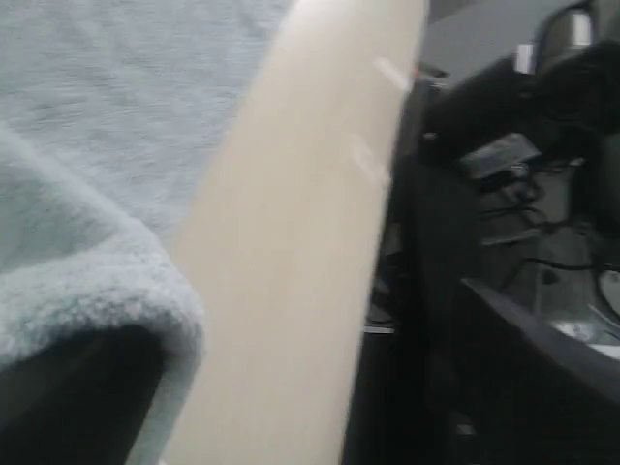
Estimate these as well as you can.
Query: I'm trying to tell which is farther from the camera, the spot at pixel (x=263, y=376) or the spot at pixel (x=359, y=267).
Result: the spot at pixel (x=359, y=267)
Query: I want to know how far the spot at pixel (x=449, y=243) is from the camera. Answer in millimeters.
Result: 441mm
Query: What is the depth value of the spot at pixel (x=366, y=226), in millimeters?
Result: 393mm
